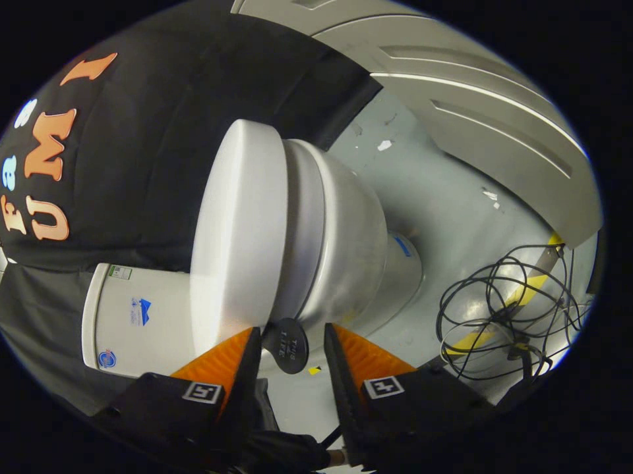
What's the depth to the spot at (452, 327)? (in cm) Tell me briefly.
Around 47.1cm.
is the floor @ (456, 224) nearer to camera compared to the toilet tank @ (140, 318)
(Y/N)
N.
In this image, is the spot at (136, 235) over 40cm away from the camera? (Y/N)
Y.
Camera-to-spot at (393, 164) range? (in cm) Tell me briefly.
Somewhere near 79.8cm.
